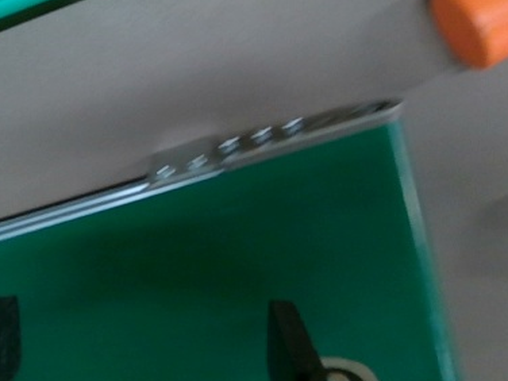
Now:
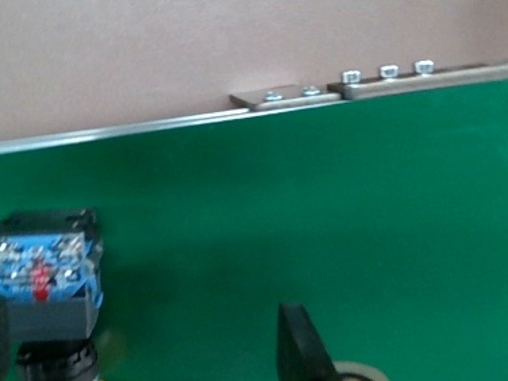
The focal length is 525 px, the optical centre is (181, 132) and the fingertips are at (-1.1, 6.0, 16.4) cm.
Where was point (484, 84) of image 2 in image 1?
[343, 139]
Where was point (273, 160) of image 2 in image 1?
[172, 230]
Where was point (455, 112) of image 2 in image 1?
[323, 167]
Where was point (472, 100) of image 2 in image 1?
[336, 154]
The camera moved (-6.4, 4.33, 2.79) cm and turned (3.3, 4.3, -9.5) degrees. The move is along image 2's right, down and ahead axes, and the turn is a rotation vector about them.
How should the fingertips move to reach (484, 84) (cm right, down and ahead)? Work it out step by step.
Match in image 1: (343, 139)
Lens distortion: small
Corrected for the turn = (343, 139) rotated by (-3.3, -4.3, 9.5) degrees = (296, 192)
Shift in x = 296 − 484 = -188 px
Pixels from centre = 296 − 181 = 115 px
Depth = (focal length × move right − pixels from centre × move ahead) ÷ shift = (525 × (-6.4) − 115 × 2.79) ÷ (-188) = (-3360 − 320.85) ÷ (-188) = -3680.85 ÷ (-188) = 19.6 cm
Right of the camera = (x − centre x) × depth ÷ focal length = (484 − 181) × 19.6 ÷ 525 = 11.3 cm
Down from the camera = (y − centre y) × depth ÷ focal length = (84 − 132) × 19.6 ÷ 525 = -1.8 cm
Offset = (right, down, depth) − fingertips = (11.3, -1.8, 19.6) − (-1.1, 6.0, 16.4) = (12.4, -7.8, 3.2) cm
Between the fingers? no
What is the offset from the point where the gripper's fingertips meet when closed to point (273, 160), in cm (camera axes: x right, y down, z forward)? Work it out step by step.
Match in image 1: (172, 230)
Lens distortion: small
Corrected for the turn = (172, 230) rotated by (-3.3, -4.3, 9.5) degrees = (113, 256)
Shift in x = 113 − 273 = -160 px
Pixels from centre = 113 − 181 = -68 px
Depth = (focal length × move right − pixels from centre × move ahead) ÷ shift = (525 × (-6.4) − (-68) × 2.79) ÷ (-160) = (-3360 − (-189.72)) ÷ (-160) = -3170.28 ÷ (-160) = 19.8 cm
Right of the camera = (x − centre x) × depth ÷ focal length = (273 − 181) × 19.8 ÷ 525 = 3.5 cm
Down from the camera = (y − centre y) × depth ÷ focal length = (160 − 132) × 19.8 ÷ 525 = 1.1 cm
Offset = (right, down, depth) − fingertips = (3.5, 1.1, 19.8) − (-1.1, 6.0, 16.4) = (4.6, -4.9, 3.4) cm
Between the fingers? no
